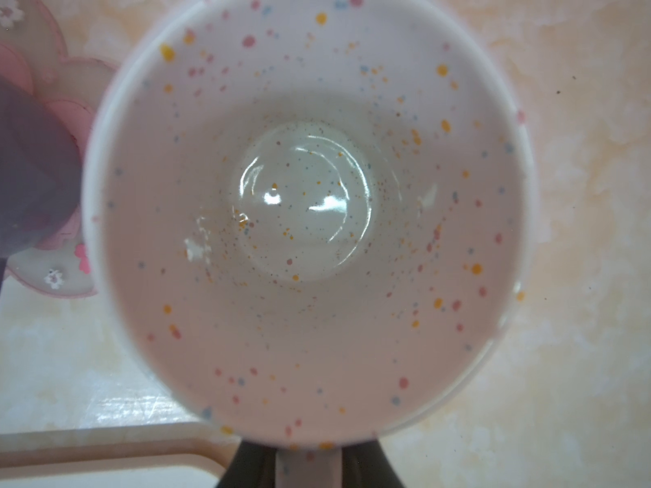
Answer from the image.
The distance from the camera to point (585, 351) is 0.196 metres.
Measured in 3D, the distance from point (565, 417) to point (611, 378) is 0.039 metres.
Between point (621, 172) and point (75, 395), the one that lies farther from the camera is point (621, 172).
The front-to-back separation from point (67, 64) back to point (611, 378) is 0.074 metres.
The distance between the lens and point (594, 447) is 0.206 metres.
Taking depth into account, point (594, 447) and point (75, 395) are 0.333 metres apart.
